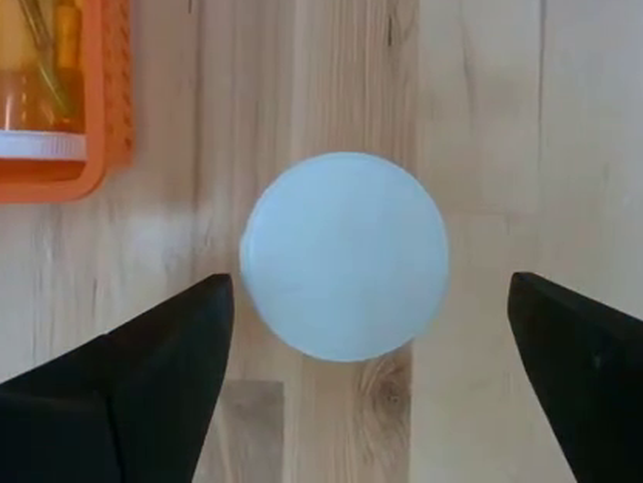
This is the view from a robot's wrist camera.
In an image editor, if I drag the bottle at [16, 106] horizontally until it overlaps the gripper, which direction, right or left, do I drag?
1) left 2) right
2
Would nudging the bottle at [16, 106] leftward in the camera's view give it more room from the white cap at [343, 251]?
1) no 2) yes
2
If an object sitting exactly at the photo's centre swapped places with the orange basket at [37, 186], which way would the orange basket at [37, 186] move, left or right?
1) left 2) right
2
